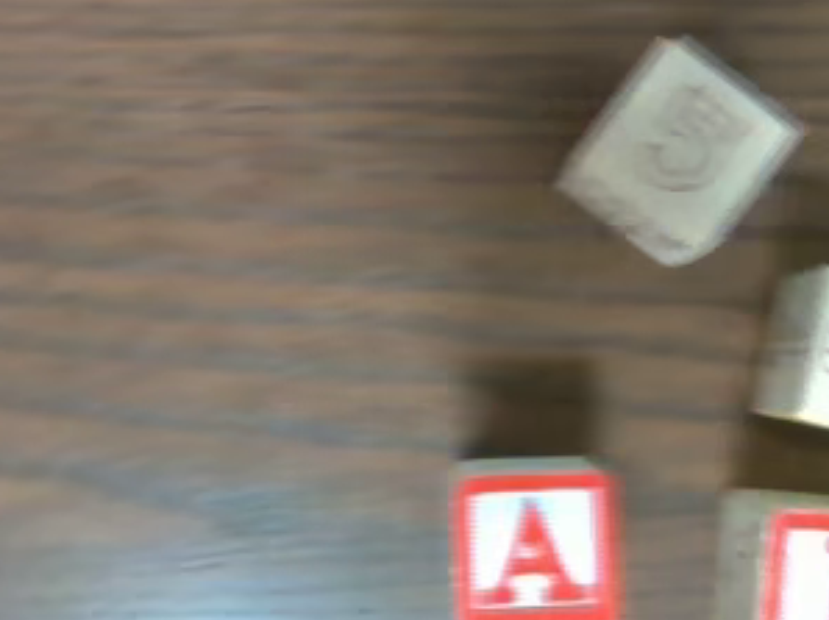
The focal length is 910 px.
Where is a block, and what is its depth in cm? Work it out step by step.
Location: (685, 145)
Opposite edges: (611, 104), (747, 205)
Size in the image = √((747 - 611)² + (205 - 104)²) = 169 px
True size ≈ 3.2 cm
Depth = focal length · true size / size in the image = 910 · 3.2 / 169 = 17.2 cm
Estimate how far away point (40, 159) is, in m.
0.200
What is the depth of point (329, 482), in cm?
20.0
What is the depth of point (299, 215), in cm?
20.0
